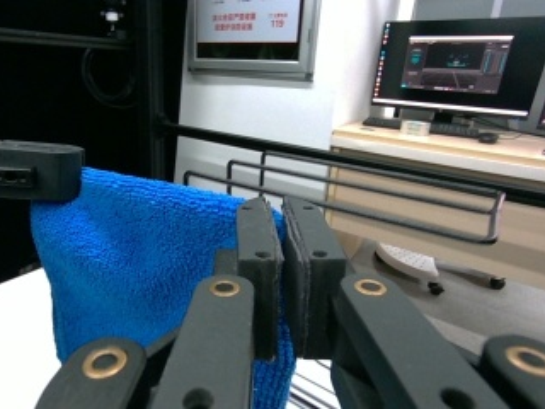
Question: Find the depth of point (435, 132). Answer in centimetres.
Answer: Its depth is about 150 centimetres.

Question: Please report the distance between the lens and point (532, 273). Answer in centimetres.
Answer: Its depth is about 127 centimetres.

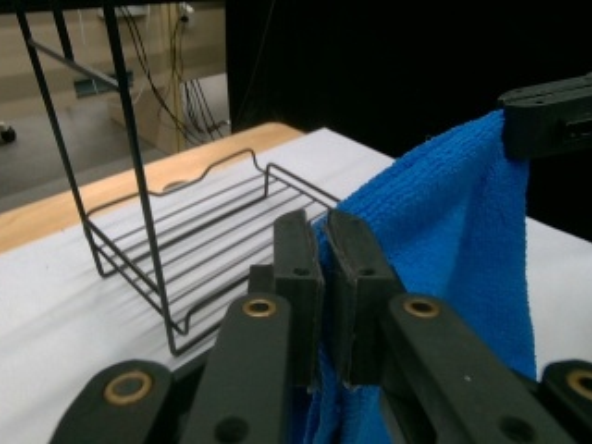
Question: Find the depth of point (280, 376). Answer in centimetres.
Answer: Its depth is about 5 centimetres.

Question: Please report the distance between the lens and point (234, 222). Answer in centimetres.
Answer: Its depth is about 41 centimetres.

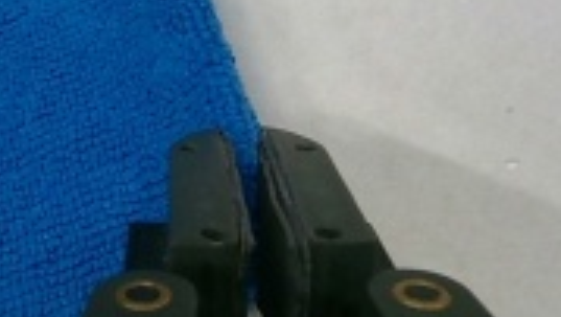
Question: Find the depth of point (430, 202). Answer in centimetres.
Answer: Its depth is about 12 centimetres.

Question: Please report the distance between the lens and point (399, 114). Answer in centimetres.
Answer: Its depth is about 12 centimetres.

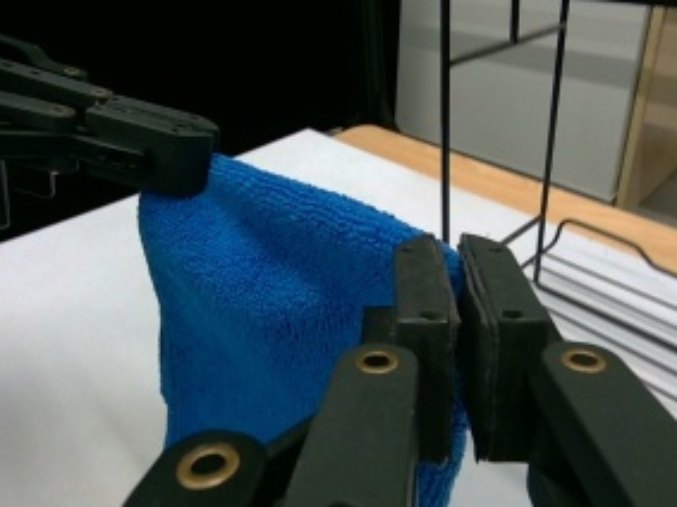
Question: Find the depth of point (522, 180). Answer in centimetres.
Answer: Its depth is about 57 centimetres.

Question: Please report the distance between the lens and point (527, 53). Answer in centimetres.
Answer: Its depth is about 145 centimetres.

